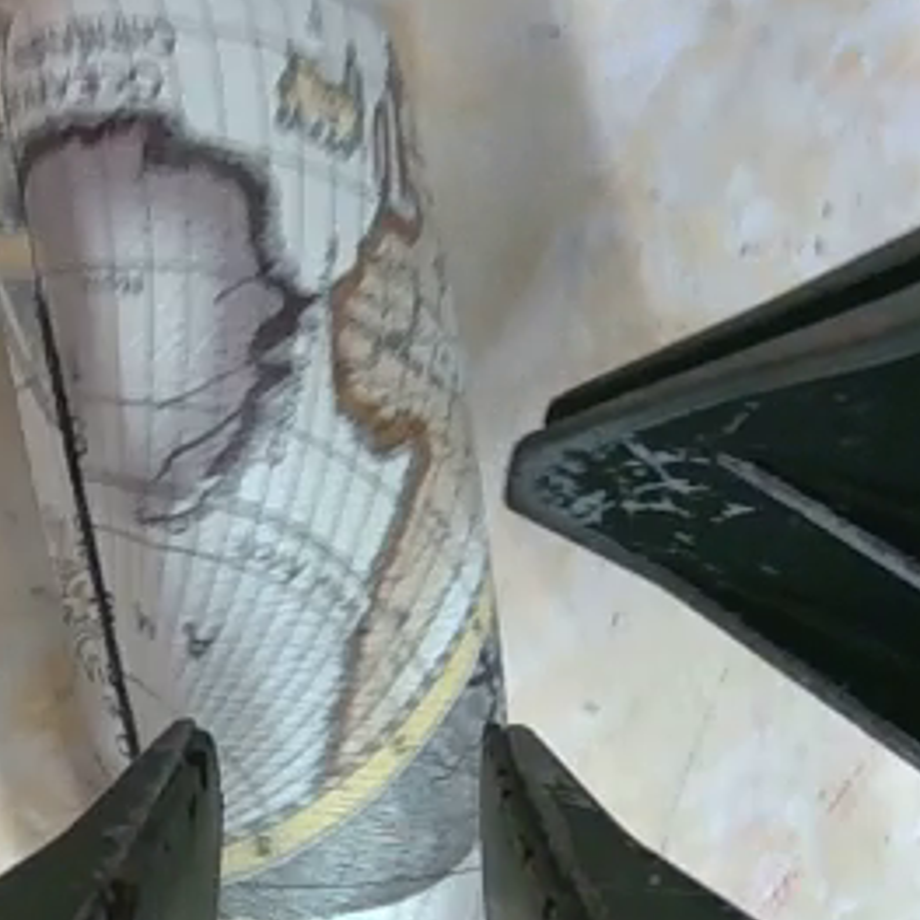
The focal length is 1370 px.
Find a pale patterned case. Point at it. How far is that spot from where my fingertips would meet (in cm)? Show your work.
Where the fingertips would meet: at (351, 762), depth ≈ 14.9 cm
Pale patterned case: at (204, 201), depth ≈ 15.9 cm
Ahead = object depth - fingertip depth = 15.9 - 14.9 = 1.0 cm
Right of the fingertips ≈ -1.7 cm
Down from the fingertips ≈ -6.4 cm
Straight-line distance = sqrt(ahead^2 + right^2 + down^2) = sqrt(1.0^2 + (-1.7)^2 + (-6.4)^2) = 6.7 cm
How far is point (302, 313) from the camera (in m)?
0.166
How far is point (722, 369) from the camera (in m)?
0.178
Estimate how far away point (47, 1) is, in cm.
15.7
